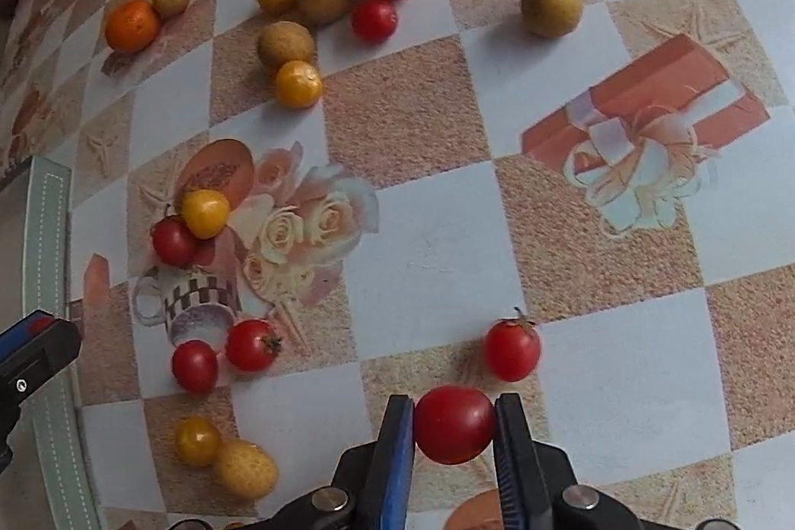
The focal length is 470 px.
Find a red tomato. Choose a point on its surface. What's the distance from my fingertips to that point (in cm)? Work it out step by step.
Where the fingertips would meet: at (455, 421), depth ≈ 12.9 cm
Red tomato: at (452, 420), depth ≈ 11.4 cm
Ahead = object depth - fingertip depth = 11.4 - 12.9 = -1.5 cm
Right of the fingertips ≈ -0.1 cm
Down from the fingertips ≈ -0.5 cm
Total distance = √(ahead² + right² + down²) = √((-1.5)² + (-0.1)² + (-0.5)²) = 1.6 cm
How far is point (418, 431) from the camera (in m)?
0.12
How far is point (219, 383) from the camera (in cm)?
19.0
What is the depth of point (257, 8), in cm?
20.8
